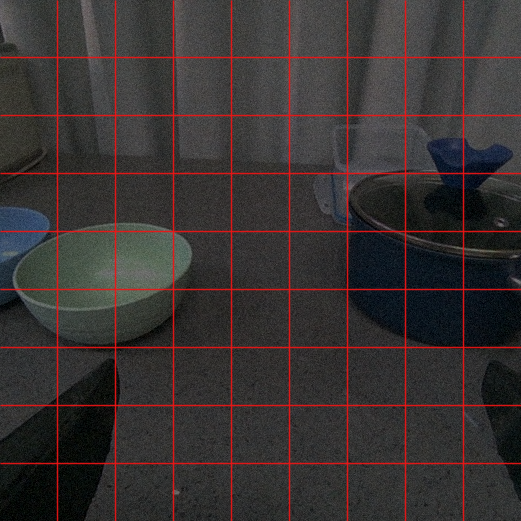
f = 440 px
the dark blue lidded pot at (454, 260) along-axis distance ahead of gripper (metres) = 0.193
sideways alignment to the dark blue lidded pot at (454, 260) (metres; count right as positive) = 0.129
